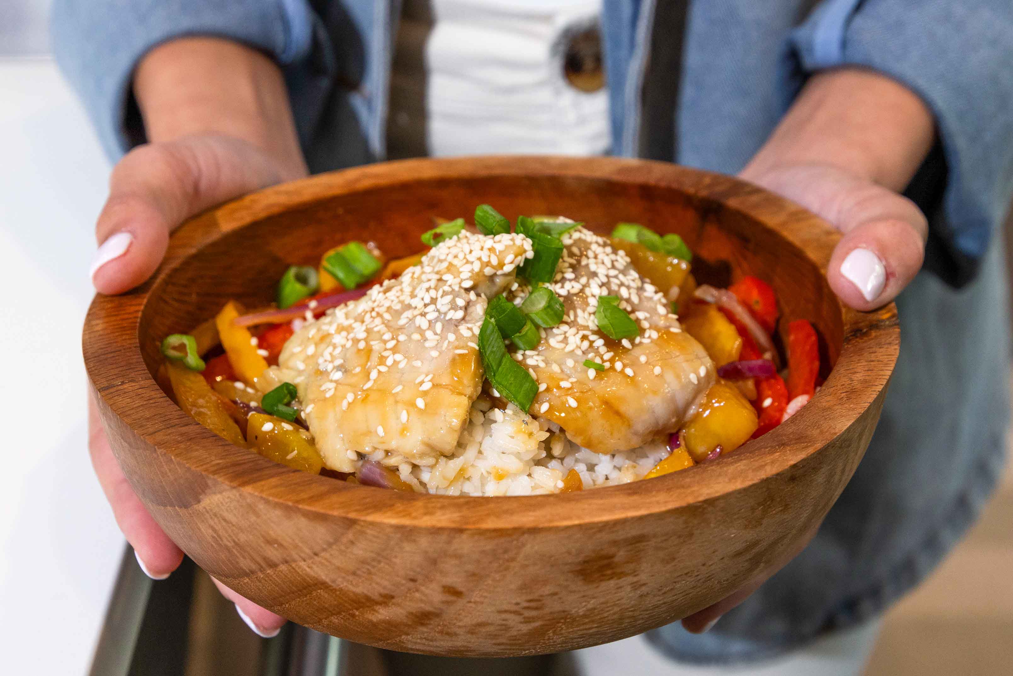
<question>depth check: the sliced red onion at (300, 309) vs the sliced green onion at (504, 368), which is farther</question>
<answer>Of the pair the sliced red onion at (300, 309) and the sliced green onion at (504, 368), the one farther out is the sliced red onion.</answer>
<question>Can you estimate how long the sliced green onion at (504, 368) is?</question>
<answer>Along its longest axis, the sliced green onion at (504, 368) measures 3.1 cm.</answer>
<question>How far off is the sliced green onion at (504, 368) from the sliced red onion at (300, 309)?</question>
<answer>The sliced green onion at (504, 368) lies at a distance from the sliced red onion at (300, 309) of about 10.3 cm.</answer>
